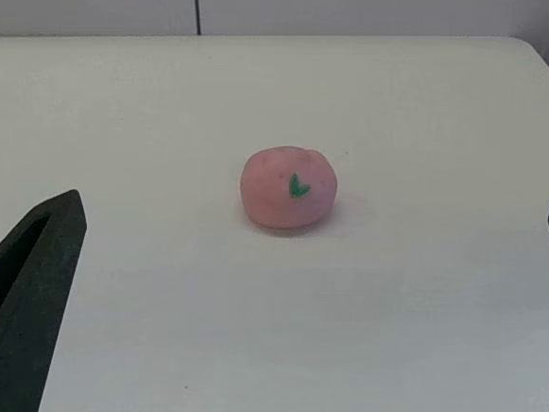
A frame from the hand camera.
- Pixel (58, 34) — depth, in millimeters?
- Approx. 695 mm
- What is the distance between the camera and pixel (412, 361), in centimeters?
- Approx. 31.3 cm
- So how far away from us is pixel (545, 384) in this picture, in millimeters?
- Approx. 301 mm
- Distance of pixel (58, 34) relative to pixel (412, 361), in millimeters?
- Approx. 568 mm
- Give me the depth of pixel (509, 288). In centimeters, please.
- Approx. 35.6 cm
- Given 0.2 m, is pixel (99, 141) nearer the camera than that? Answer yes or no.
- No
